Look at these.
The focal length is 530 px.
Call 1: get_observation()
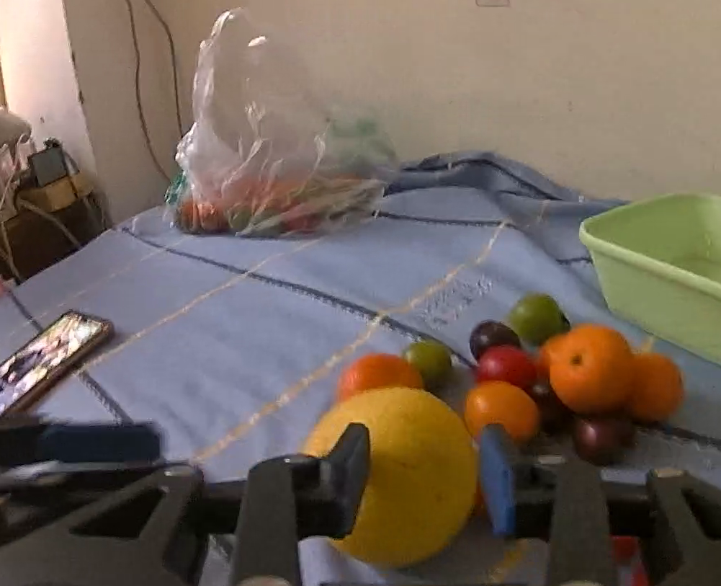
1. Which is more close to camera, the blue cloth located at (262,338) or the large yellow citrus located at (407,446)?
Looks like the large yellow citrus.
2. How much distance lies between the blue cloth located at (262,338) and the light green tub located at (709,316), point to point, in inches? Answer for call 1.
I get 11.8 inches.
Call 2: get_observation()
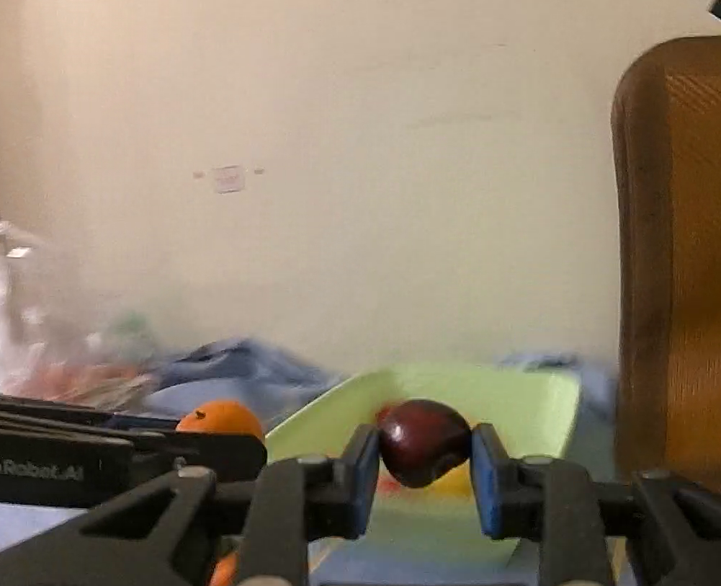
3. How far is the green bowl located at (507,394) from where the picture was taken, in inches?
About 14.0 inches.
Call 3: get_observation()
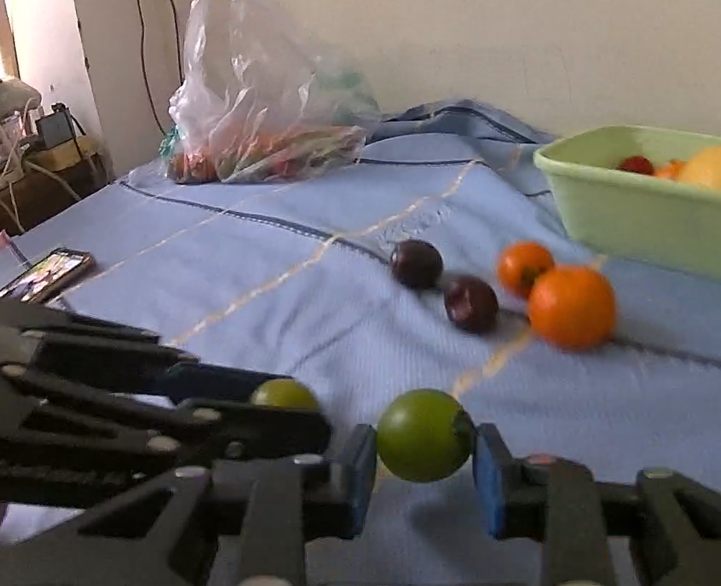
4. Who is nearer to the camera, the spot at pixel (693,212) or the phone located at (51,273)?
Going with the spot at pixel (693,212).
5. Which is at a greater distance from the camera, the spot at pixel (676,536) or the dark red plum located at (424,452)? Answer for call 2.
It would be the dark red plum located at (424,452).
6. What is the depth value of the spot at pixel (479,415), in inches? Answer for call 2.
14.4 inches, roughly.
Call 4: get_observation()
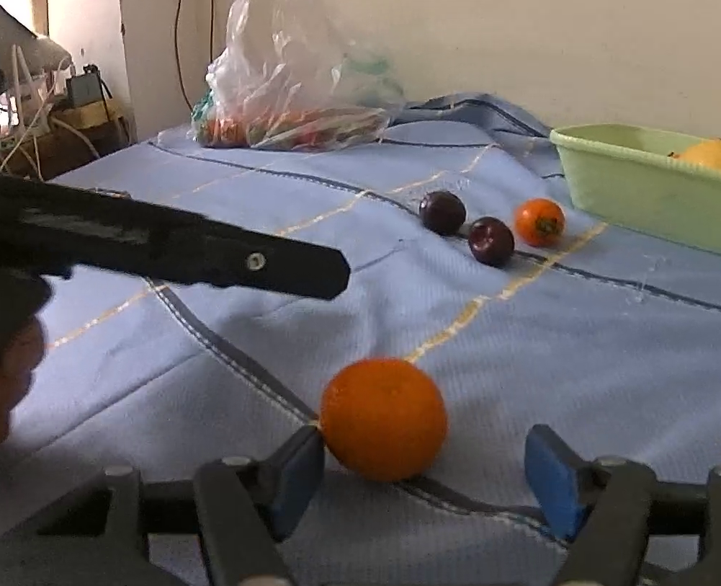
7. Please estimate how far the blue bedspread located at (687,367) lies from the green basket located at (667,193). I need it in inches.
Roughly 5.5 inches.
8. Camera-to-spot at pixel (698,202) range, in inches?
10.4 inches, roughly.
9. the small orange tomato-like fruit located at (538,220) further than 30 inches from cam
nope
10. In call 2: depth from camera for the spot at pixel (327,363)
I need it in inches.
About 19.9 inches.
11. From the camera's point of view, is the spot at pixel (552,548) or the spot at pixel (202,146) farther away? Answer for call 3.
The spot at pixel (202,146) is further away.
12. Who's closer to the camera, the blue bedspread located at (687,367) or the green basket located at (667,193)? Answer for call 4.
The blue bedspread, I think.
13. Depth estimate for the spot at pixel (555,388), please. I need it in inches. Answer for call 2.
The camera is 13.0 inches from the spot at pixel (555,388).
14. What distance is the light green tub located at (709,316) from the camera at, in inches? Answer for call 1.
Close to 10.8 inches.
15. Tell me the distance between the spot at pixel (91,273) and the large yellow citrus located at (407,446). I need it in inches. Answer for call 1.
About 20.0 inches apart.
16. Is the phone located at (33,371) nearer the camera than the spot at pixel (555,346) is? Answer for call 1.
nope
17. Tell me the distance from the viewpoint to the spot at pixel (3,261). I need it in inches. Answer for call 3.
It's about 19.5 inches away.
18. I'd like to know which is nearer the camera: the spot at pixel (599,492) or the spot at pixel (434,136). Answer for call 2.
The spot at pixel (599,492) is the nearer one.
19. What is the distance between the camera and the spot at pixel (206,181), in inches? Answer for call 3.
Somewhere near 22.3 inches.
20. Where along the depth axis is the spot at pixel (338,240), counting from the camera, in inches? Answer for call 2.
About 18.1 inches from the camera.
